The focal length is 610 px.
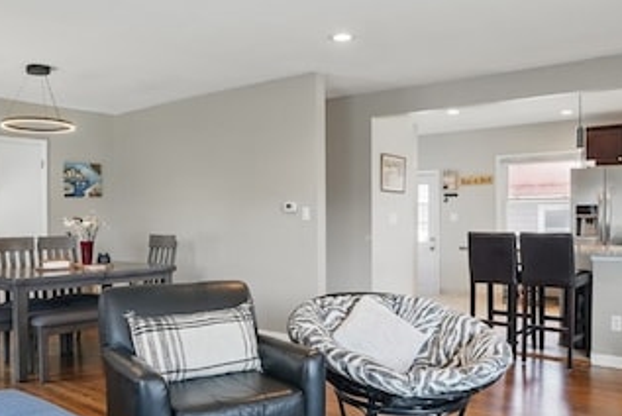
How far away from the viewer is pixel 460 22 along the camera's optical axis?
409 centimetres

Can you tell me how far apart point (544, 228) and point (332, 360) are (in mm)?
6671

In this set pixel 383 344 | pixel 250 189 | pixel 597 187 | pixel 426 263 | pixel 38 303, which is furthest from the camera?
pixel 426 263

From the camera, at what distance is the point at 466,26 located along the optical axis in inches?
164

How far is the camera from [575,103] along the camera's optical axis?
7.27 m

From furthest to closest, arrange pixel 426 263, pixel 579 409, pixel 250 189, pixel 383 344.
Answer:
pixel 426 263, pixel 250 189, pixel 579 409, pixel 383 344

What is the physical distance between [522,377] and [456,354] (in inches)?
65.9

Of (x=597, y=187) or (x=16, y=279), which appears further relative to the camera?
(x=597, y=187)

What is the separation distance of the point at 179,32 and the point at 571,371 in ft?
12.4

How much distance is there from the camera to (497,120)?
8591mm

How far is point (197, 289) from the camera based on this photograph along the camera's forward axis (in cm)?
291

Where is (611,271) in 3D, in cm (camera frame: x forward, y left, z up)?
(501, -231, -50)

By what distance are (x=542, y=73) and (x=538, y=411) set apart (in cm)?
284

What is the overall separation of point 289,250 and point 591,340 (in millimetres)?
2588

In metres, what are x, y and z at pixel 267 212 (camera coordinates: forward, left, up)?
(5.79, 0.42, -0.05)

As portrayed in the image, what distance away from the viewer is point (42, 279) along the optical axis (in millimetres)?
4159

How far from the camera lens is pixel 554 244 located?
4988mm

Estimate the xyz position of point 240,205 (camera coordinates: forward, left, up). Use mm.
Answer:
(6018, 712, 25)

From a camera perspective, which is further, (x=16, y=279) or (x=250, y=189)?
(x=250, y=189)

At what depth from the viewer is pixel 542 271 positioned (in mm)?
5054

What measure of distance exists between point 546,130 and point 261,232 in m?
4.78

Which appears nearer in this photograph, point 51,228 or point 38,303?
point 38,303

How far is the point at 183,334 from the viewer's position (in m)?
2.64
